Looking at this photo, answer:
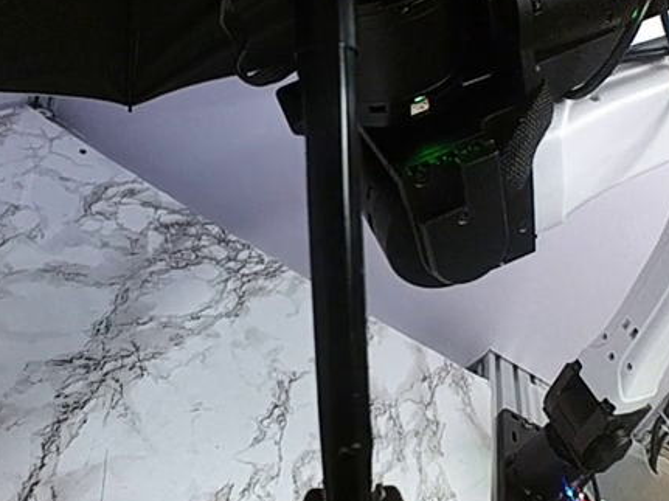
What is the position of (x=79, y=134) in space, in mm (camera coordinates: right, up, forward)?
(-363, 163, 674)

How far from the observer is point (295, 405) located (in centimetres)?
42.4

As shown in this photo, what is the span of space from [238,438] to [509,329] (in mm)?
417

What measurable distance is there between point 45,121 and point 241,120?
0.269 m

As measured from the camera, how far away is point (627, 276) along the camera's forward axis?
594 mm

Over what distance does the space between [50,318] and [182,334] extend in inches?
4.48

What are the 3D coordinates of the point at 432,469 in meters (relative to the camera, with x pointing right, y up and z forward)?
(0.085, -0.193, 0.429)

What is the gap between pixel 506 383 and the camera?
619 millimetres

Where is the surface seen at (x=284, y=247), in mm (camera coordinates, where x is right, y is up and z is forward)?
(-64, 4, 677)

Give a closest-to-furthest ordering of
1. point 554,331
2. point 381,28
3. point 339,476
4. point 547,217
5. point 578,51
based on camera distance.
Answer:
point 339,476 → point 381,28 → point 578,51 → point 547,217 → point 554,331

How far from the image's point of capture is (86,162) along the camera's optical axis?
0.574m

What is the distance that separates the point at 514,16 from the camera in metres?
0.147

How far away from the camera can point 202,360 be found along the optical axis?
416 mm

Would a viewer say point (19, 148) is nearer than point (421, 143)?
No

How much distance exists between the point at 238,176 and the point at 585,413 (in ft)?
1.575

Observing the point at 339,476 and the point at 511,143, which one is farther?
the point at 511,143

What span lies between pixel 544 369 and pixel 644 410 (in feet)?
0.991

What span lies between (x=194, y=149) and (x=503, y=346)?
0.479 meters

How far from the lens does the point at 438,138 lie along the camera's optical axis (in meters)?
0.171

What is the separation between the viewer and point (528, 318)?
25.32 inches

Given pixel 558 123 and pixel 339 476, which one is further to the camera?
pixel 558 123

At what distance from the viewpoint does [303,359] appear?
0.481m

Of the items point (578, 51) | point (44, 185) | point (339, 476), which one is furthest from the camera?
point (44, 185)
